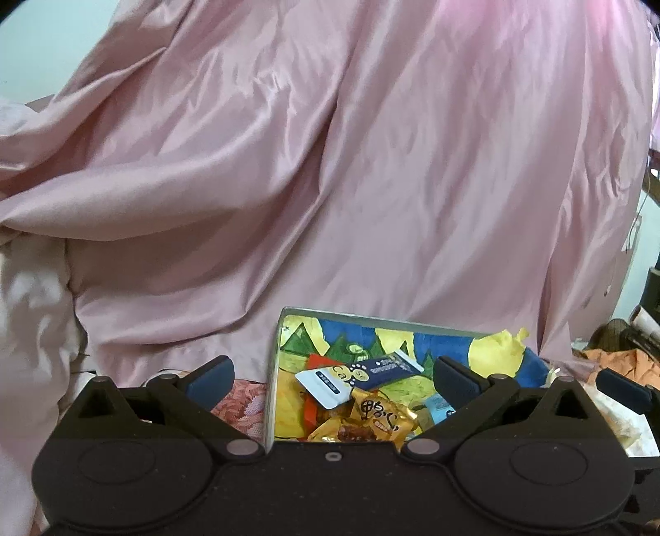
**Question:** I want to know how far point (x=279, y=94) is from the camera. Measure in cm.
**Answer:** 30.0 cm

**Question:** Need the farther of point (x=279, y=132) and point (x=481, y=51) from the camera.
**Answer:** point (x=481, y=51)

**Question:** Which is farther away in this picture, point (x=499, y=243) or point (x=253, y=42)?
**Answer:** point (x=499, y=243)

**Question:** Is point (x=281, y=165) set back farther from the camera than point (x=548, y=109)? True or false?
**Answer:** false

**Question:** Please estimate how far point (x=279, y=94) lies from point (x=499, y=243). Measure in cm.
**Answer:** 37.6 cm

**Question:** Tell me the distance between point (x=279, y=132) and point (x=548, y=109). Measure in cm.
**Answer:** 39.8 cm

